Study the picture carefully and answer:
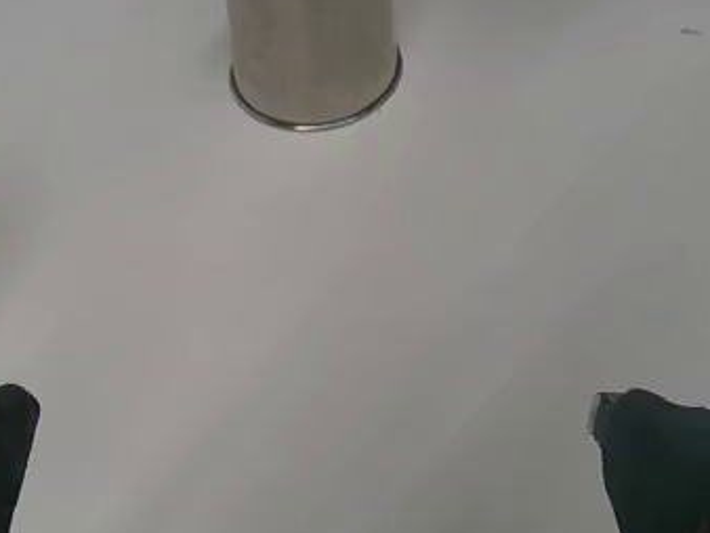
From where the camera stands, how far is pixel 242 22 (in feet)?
0.873

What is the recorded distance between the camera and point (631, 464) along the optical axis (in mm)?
94

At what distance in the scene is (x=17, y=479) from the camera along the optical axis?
91 mm

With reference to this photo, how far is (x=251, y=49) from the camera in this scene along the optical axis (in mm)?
272

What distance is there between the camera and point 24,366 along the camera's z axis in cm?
23.5

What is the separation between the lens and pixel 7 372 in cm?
23.5

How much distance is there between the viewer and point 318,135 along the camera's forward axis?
28.1 cm
